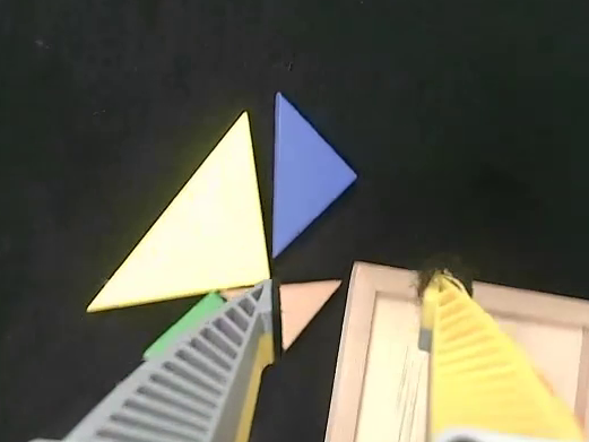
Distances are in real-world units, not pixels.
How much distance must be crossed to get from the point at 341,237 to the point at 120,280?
88mm

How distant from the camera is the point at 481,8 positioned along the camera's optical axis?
228 mm

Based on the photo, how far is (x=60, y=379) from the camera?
0.646ft

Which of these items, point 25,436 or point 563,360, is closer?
point 25,436

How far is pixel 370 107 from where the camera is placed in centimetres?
21.9

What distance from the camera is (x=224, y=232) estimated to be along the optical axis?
19.9cm

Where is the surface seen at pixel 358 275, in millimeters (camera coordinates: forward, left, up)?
(208, -26, -22)

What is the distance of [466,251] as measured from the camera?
0.718ft

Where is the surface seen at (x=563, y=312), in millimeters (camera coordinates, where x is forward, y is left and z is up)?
(218, -114, -39)

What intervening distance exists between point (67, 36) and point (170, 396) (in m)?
0.169

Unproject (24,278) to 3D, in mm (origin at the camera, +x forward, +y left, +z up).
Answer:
(196, 101, -21)

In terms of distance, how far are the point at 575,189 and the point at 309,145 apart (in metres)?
0.120

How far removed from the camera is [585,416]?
0.217m

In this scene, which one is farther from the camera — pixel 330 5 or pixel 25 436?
pixel 330 5

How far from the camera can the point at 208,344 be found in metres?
0.099

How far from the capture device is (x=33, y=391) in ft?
0.640

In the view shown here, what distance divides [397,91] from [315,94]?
36 mm

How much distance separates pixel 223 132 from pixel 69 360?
0.105 m

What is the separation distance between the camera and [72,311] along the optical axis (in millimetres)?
198

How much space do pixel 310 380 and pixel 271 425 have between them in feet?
0.075
